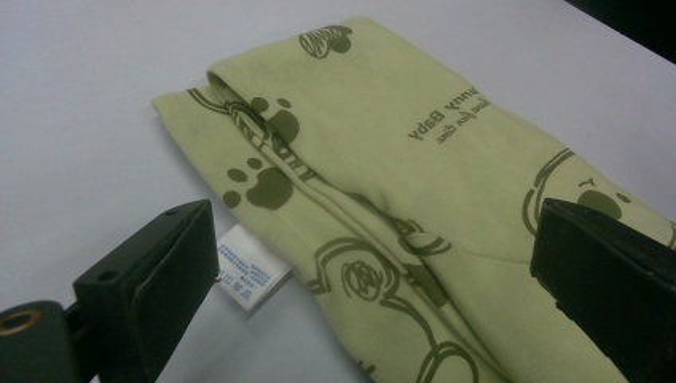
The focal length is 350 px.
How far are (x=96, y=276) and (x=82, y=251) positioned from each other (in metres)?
0.077

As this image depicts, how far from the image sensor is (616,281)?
63 millimetres

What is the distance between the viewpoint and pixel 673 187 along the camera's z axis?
21.5 centimetres

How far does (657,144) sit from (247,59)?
276mm

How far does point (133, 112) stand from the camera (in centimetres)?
15.3

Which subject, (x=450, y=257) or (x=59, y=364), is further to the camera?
(x=450, y=257)

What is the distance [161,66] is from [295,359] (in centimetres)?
15.1

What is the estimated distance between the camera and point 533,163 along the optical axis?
148 millimetres

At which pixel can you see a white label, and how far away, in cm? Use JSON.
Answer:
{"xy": [247, 276], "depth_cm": 12.2}

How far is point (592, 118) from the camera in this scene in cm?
23.6

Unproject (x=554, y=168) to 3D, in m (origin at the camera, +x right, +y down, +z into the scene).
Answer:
(0.093, -0.010, 0.147)

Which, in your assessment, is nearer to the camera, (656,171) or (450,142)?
(450,142)

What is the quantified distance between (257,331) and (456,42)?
233 millimetres

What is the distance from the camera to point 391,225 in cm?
13.1

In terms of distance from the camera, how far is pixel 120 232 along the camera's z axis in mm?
125

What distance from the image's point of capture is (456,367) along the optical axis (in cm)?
11.1

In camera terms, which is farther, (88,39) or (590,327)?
(88,39)

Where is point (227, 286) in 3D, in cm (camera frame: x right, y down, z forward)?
(-3.8, 3.3, 11.9)
